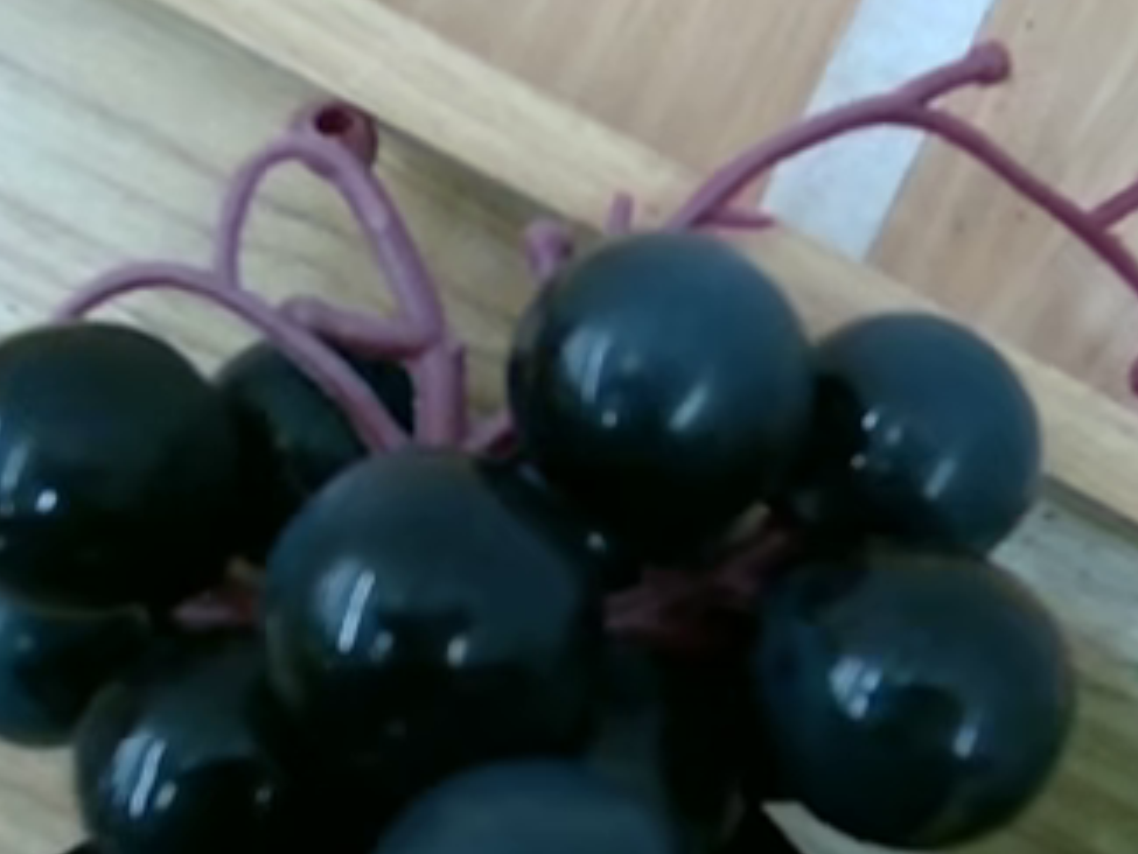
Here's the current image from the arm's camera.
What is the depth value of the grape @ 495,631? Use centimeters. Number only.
7.6
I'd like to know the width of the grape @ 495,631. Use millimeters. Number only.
19
